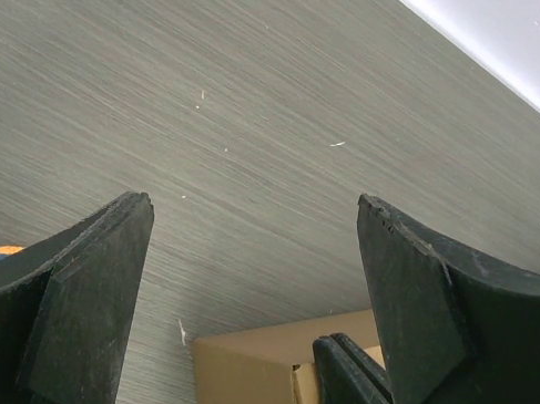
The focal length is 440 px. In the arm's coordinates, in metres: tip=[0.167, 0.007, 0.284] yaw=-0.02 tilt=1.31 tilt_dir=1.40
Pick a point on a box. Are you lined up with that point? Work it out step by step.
Box: at (255, 372)
Spot straight below the gripper: (101, 281)
Offset right in the picture: about 0.083 m
Offset up in the picture: about -0.065 m
Picture right, in the arm's axes = (cos(yaw), sin(yaw)) = (cos(-0.02), sin(-0.02)) = (1.000, -0.020)
Picture up, in the arm's axes = (-sin(yaw), cos(yaw)) = (0.020, 1.000)
Move = offset right * picture right + offset up * picture up = 0.083 * (1.000, -0.020) + (-0.065) * (0.020, 1.000) = (0.082, -0.067) m
New position = tip + move = (0.167, 0.007) + (0.082, -0.067) = (0.249, -0.060) m
Distance to move = sqrt(0.082^2 + (-0.067)^2) = 0.106 m
Lined up (within 0.02 m)? 0.106 >= 0.02, so no
